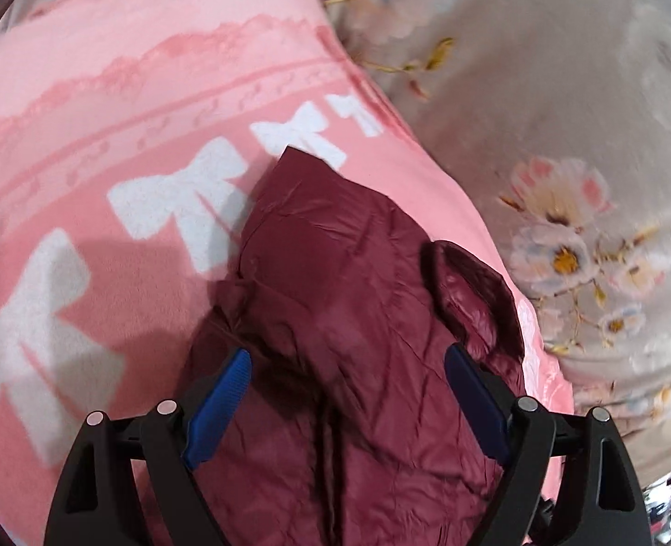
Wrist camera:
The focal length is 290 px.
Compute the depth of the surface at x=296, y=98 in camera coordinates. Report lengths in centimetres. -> 29.0 cm
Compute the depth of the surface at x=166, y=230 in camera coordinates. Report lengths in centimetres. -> 15.3 cm
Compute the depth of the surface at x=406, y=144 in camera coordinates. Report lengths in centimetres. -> 43.8 cm
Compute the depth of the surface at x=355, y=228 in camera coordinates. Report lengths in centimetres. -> 25.4 cm
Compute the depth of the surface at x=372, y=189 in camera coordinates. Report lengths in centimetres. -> 33.2 cm
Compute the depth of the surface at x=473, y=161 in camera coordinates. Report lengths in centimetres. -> 43.4 cm
